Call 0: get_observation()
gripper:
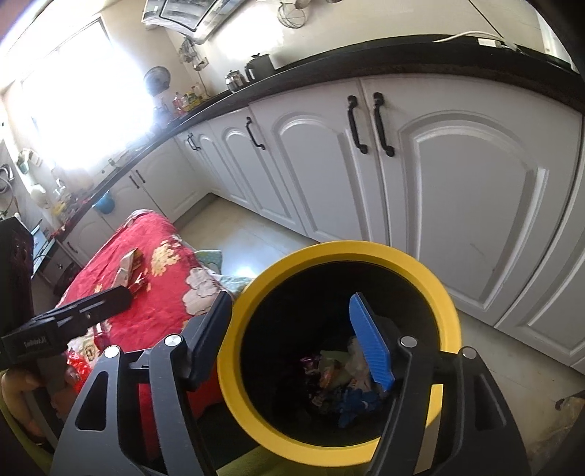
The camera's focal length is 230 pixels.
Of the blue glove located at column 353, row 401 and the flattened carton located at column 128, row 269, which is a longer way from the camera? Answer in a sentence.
Out of the blue glove located at column 353, row 401 and the flattened carton located at column 128, row 269, the one further from the camera is the flattened carton.
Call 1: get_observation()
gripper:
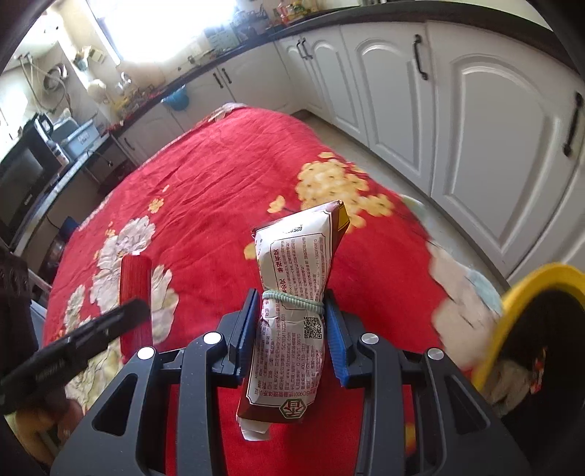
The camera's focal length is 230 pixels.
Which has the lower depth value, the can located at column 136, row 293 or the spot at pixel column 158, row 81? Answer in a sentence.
Weighing the can located at column 136, row 293 against the spot at pixel column 158, row 81 for camera distance, the nearer is the can located at column 136, row 293.
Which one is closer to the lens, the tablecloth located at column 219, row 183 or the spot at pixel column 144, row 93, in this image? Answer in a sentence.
Weighing the tablecloth located at column 219, row 183 against the spot at pixel column 144, row 93 for camera distance, the nearer is the tablecloth located at column 219, row 183.
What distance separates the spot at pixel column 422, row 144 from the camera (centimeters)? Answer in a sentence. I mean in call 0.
The camera sees the spot at pixel column 422, row 144 at a depth of 31.2 centimetres.
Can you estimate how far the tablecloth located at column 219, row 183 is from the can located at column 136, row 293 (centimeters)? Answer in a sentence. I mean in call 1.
Measured point to point, the can located at column 136, row 293 and the tablecloth located at column 219, row 183 are 17.0 centimetres apart.
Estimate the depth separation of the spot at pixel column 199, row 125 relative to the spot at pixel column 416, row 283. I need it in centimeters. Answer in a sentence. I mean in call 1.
Along the depth axis, the spot at pixel column 199, row 125 lies beyond the spot at pixel column 416, row 283 by 37.0 centimetres.
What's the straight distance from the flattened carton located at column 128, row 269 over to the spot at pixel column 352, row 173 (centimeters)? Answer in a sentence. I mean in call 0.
The vector from the flattened carton located at column 128, row 269 to the spot at pixel column 352, row 173 has a length of 53.7 centimetres.
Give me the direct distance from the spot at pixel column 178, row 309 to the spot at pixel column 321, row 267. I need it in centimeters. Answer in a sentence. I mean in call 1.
distance from the spot at pixel column 178, row 309 to the spot at pixel column 321, row 267 is roughly 14.4 centimetres
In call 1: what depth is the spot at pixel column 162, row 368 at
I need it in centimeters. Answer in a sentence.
Seen from the camera, the spot at pixel column 162, row 368 lies at a depth of 6.4 centimetres.
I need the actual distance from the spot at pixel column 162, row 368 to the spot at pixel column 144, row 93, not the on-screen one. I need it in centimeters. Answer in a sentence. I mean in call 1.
Measured point to point, the spot at pixel column 162, row 368 and the spot at pixel column 144, row 93 are 198.6 centimetres apart.
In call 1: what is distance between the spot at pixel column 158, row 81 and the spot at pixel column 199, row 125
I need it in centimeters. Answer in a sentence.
The vector from the spot at pixel column 158, row 81 to the spot at pixel column 199, row 125 has a length of 162.7 centimetres.
